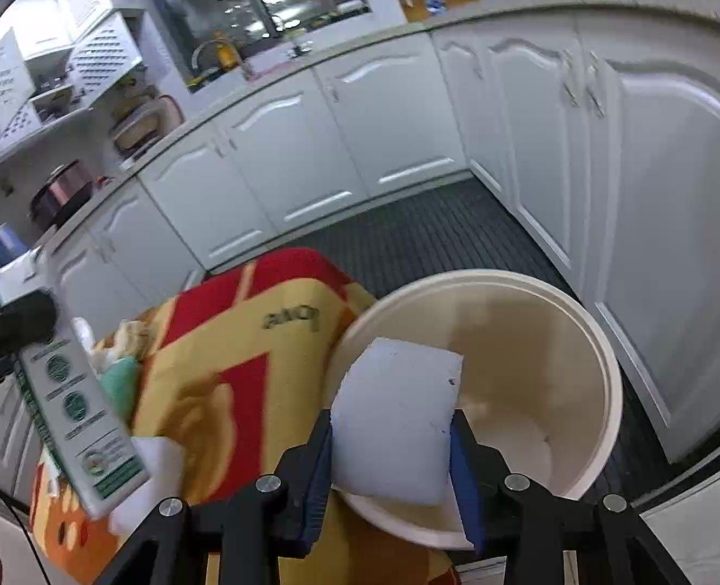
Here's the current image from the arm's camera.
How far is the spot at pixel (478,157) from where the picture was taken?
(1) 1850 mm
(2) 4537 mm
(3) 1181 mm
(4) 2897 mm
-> (3) 1181 mm
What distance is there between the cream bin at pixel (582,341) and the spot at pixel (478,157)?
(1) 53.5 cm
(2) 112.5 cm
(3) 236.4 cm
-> (2) 112.5 cm
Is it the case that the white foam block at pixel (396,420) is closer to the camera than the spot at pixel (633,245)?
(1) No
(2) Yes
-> (2) Yes
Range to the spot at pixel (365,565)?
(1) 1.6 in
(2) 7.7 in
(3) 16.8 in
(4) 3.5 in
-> (2) 7.7 in
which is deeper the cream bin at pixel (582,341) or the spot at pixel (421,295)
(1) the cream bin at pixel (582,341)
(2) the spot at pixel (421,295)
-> (2) the spot at pixel (421,295)
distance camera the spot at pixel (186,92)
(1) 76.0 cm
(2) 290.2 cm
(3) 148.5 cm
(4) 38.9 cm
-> (3) 148.5 cm
